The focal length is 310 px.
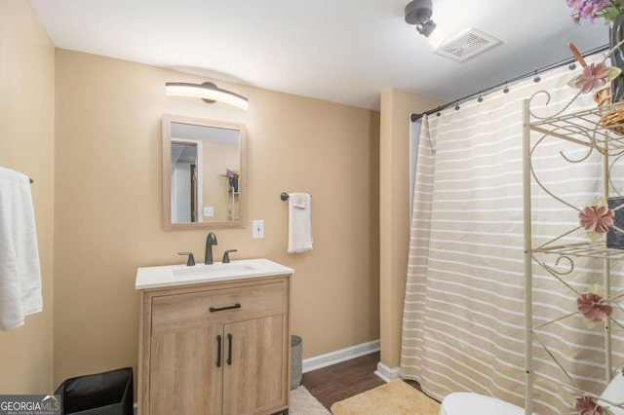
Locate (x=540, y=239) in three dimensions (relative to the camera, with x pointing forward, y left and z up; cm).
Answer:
(160, -118, -16)

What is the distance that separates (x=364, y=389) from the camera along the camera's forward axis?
2.22 meters

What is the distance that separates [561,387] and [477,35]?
1.80m

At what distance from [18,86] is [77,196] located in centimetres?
69

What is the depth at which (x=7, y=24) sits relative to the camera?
3.87 feet

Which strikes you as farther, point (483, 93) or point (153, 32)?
point (483, 93)

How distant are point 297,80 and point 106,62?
1181 millimetres

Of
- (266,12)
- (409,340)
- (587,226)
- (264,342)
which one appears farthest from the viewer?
(409,340)

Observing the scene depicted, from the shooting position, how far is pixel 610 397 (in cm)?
97

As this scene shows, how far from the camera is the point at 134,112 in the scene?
75.9 inches

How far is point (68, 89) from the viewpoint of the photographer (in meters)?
1.78

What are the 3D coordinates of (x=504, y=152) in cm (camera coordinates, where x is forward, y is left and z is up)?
(179, -111, 32)

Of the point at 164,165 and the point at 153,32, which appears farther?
the point at 164,165

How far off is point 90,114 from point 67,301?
3.57 ft

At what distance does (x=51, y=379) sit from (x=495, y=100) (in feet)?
9.83

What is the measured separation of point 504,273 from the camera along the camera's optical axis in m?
1.77

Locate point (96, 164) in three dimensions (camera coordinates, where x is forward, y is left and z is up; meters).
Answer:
(1.84, 1.28, 0.26)

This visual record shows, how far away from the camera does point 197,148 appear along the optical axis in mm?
2096

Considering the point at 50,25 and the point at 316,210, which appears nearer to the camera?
the point at 50,25

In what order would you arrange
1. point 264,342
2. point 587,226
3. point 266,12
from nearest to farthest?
point 587,226
point 266,12
point 264,342

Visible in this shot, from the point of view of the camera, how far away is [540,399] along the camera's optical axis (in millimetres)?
1578

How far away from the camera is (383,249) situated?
2.40 meters

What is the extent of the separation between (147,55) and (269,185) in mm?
1112
